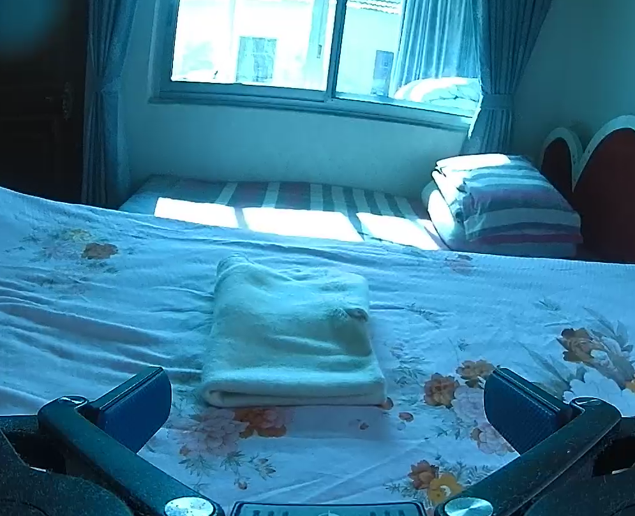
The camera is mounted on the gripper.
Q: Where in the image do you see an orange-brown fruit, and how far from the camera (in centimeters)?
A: There isn't an orange-brown fruit in this view.
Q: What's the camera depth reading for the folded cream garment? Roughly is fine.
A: 52 cm
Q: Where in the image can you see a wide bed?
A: (11, 300)
